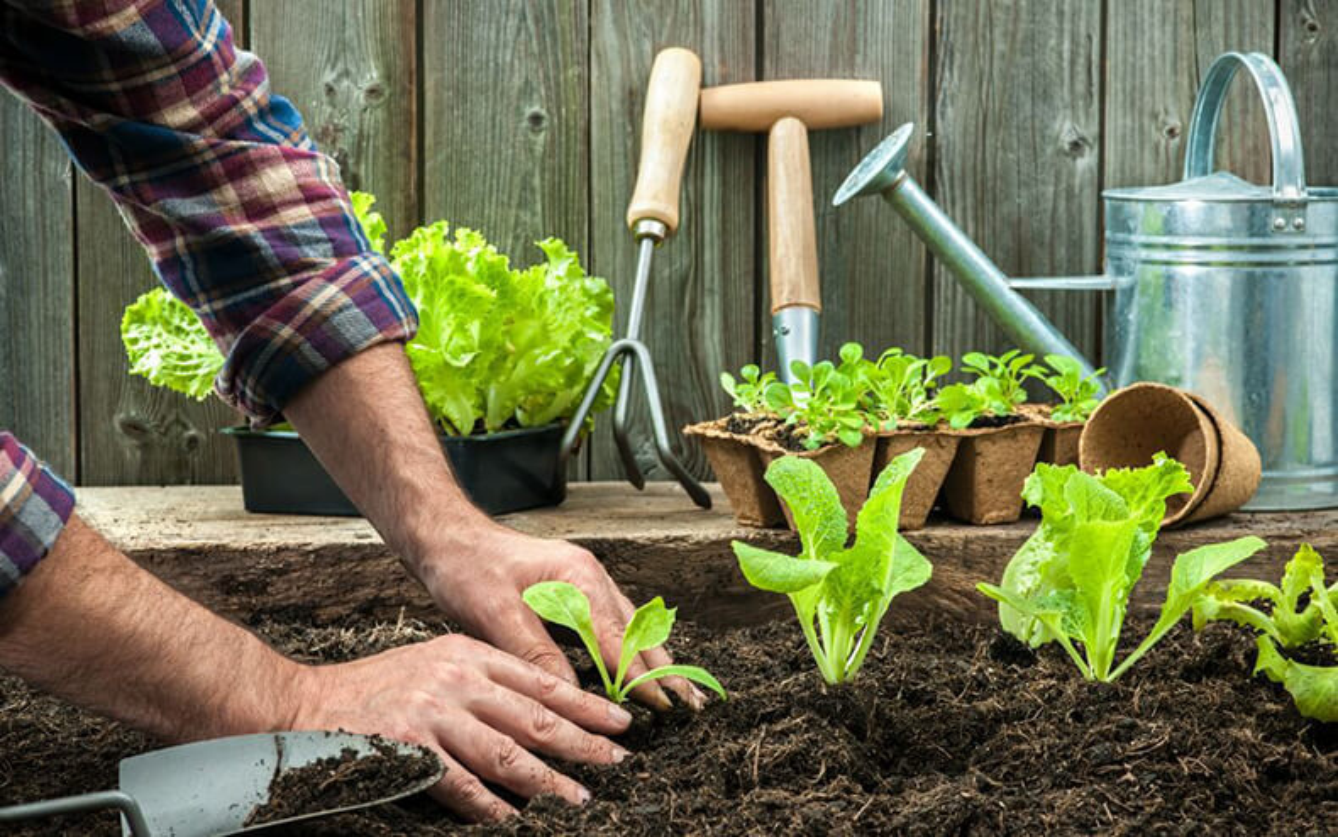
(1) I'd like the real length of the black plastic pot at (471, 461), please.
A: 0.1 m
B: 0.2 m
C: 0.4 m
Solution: B
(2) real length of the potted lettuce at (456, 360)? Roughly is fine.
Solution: 0.3 m
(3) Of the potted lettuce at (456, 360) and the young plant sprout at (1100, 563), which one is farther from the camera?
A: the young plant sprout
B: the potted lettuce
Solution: B
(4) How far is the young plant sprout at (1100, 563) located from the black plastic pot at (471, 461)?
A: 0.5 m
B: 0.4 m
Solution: A
